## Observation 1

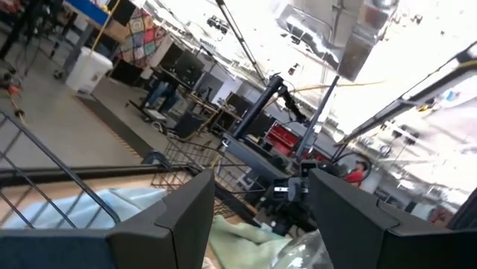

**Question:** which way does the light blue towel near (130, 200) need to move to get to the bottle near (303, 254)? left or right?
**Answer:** Right

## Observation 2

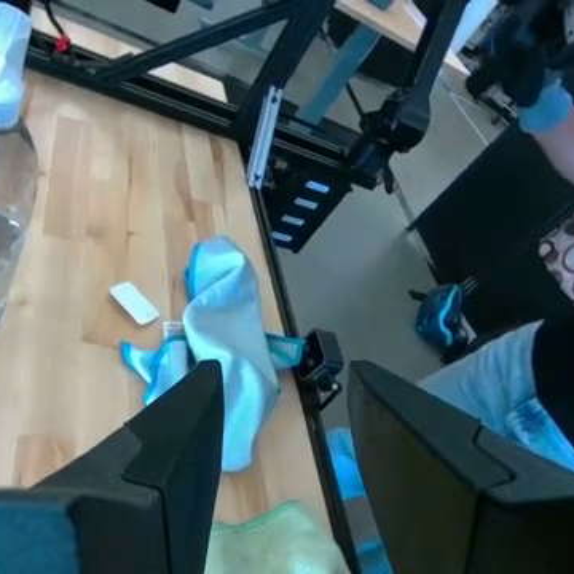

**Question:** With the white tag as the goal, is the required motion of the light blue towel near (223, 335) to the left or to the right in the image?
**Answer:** Left

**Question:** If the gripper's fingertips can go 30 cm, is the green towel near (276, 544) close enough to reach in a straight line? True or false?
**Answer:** False

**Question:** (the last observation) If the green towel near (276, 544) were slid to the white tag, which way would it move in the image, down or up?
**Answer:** Up

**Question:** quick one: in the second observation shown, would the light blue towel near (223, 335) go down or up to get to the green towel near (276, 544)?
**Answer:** Down

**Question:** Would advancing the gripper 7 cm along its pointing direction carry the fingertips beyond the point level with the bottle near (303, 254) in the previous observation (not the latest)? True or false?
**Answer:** False

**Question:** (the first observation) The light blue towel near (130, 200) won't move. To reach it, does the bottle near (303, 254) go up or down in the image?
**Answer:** Up

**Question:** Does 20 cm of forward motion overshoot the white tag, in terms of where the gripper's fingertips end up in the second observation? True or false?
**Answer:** False

